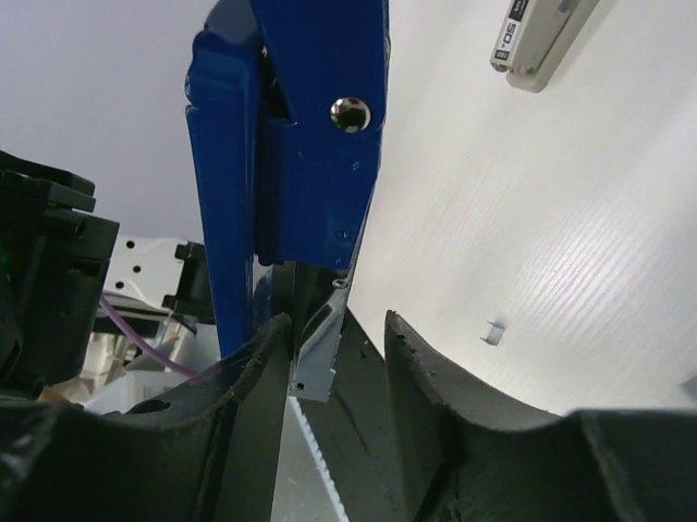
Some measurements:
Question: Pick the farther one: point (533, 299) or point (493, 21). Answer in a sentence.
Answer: Point (493, 21) sits farther back.

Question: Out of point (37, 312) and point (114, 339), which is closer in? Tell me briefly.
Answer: Point (37, 312), by the look of it.

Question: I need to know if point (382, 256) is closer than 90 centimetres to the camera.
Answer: Yes

